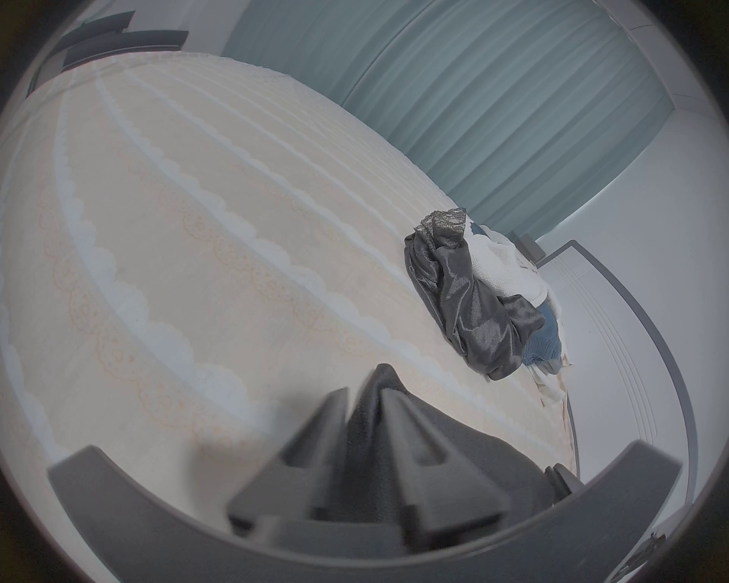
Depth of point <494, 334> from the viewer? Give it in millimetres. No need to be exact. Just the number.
175
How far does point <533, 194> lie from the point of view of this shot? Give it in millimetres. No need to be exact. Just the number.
1013
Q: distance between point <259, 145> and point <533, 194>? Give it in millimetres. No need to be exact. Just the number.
1628
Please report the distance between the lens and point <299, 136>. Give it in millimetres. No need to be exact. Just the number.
246
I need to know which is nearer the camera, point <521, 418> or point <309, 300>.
point <309, 300>
